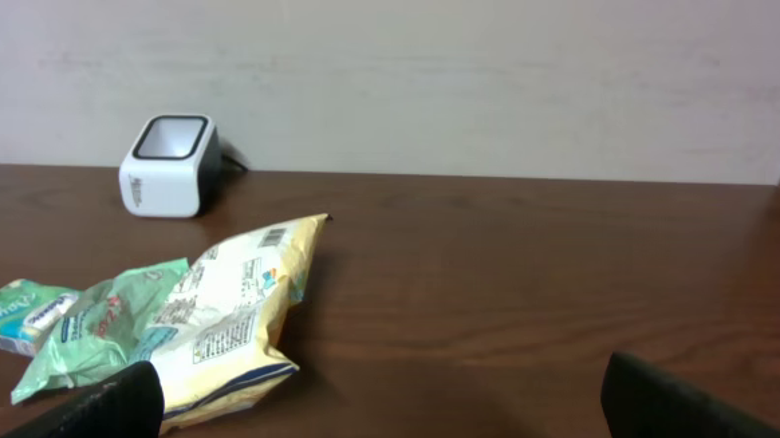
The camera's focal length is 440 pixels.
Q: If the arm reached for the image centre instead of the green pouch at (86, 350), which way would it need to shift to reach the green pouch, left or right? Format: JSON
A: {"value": "left"}
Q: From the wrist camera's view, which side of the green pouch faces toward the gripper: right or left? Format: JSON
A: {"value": "right"}
